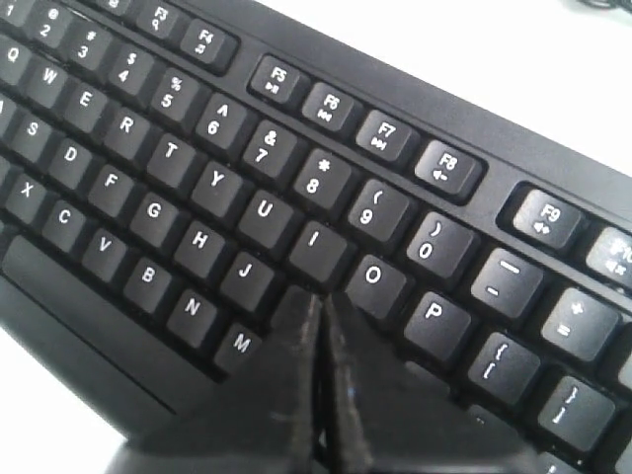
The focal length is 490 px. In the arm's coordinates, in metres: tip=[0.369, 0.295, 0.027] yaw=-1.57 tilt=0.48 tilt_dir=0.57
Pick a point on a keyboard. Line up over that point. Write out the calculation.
Keyboard: at (204, 167)
Where the gripper would land: (337, 338)
Gap right in the image ≈ -0.046 m
Gap up in the image ≈ 0.050 m
Image right, in the arm's axes = (cos(yaw), sin(yaw)) = (cos(-1.57), sin(-1.57)) = (0.001, -1.000)
Image up, in the arm's axes = (-sin(yaw), cos(yaw)) = (1.000, 0.001)
Move = gap right * image right + gap up * image up = -0.046 * (0.001, -1.000) + 0.050 * (1.000, 0.001) = (0.050, 0.046) m
Target = tip + move = (0.369, 0.295) + (0.050, 0.046) = (0.419, 0.341) m
Distance to move = sqrt(0.050^2 + 0.046^2) = 0.068 m
Lined up before the move (within 0.02 m)? 0.068 >= 0.02, so no
